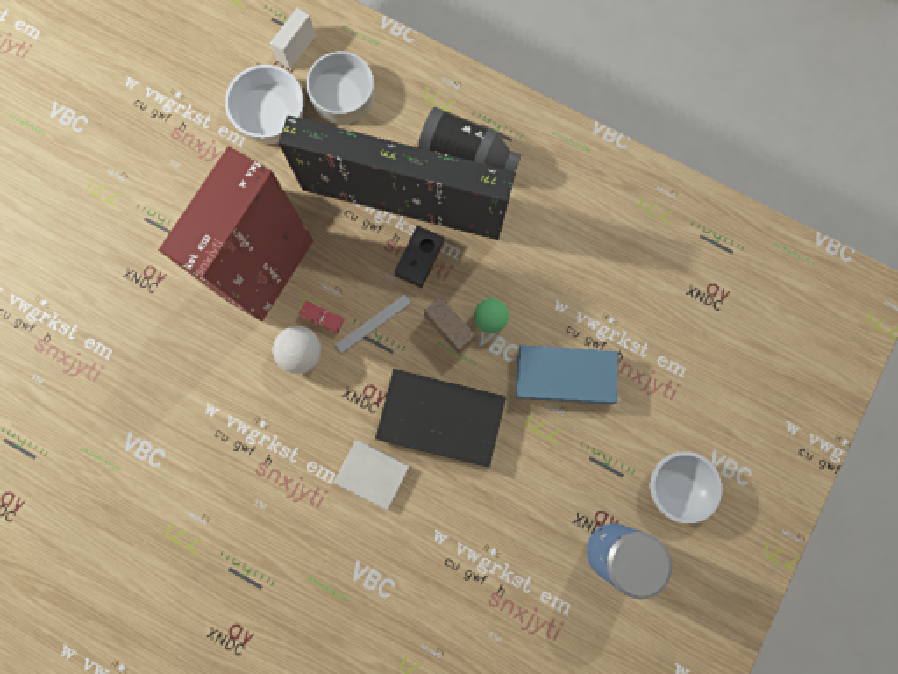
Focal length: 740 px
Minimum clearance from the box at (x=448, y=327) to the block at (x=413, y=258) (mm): 30
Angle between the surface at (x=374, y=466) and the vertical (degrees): 90
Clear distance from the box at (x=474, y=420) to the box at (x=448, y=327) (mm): 38
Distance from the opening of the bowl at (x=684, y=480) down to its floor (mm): 29
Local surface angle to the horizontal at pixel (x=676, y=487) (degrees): 1
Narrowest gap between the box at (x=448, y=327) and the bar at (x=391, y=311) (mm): 25
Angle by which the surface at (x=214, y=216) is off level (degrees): 0
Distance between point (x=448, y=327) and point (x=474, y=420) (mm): 114
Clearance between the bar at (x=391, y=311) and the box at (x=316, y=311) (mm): 9
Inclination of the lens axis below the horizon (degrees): 80
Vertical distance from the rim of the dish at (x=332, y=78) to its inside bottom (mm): 28
